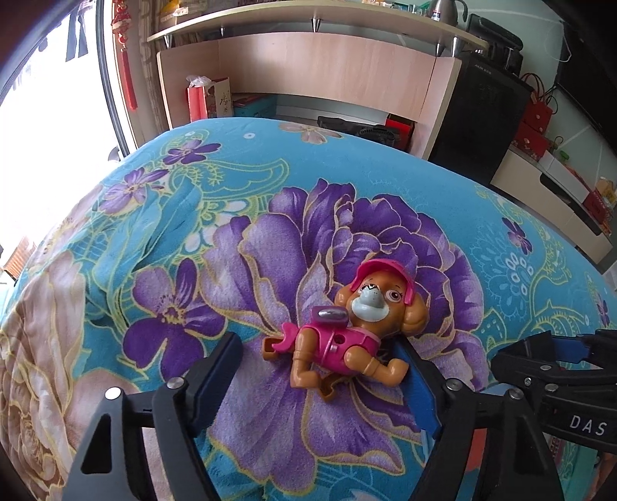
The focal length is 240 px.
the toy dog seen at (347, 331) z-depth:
4 inches
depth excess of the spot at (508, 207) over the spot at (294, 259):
2 inches
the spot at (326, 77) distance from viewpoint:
36 inches
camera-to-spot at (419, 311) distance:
4 inches
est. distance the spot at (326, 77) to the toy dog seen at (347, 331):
51 inches
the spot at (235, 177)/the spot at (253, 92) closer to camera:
The spot at (235, 177)
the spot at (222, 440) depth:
3 inches
